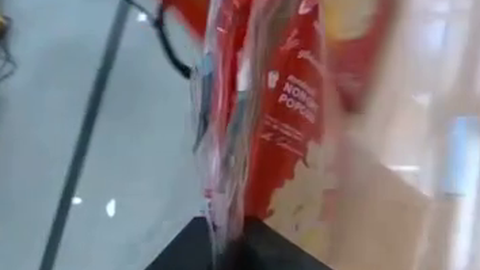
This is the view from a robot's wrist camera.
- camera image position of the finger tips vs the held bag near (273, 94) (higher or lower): Lower.
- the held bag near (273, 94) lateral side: Right.
